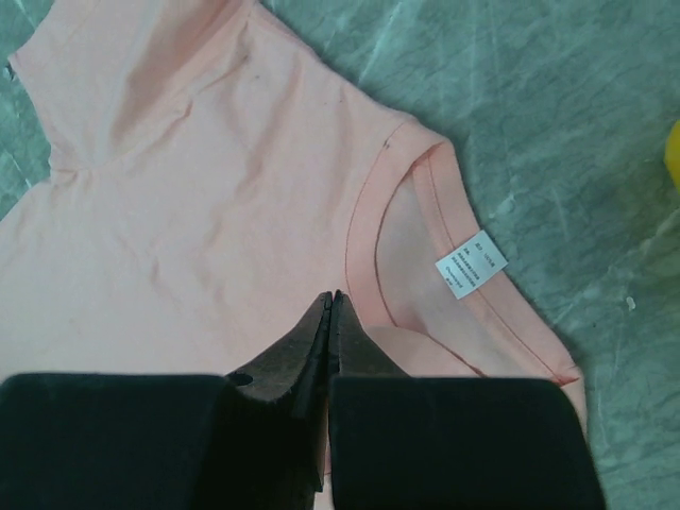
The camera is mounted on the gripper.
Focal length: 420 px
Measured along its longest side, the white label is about 35 millimetres.
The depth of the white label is 241 millimetres.
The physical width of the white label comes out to 25 millimetres.
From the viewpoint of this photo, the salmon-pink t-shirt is 290 millimetres away.
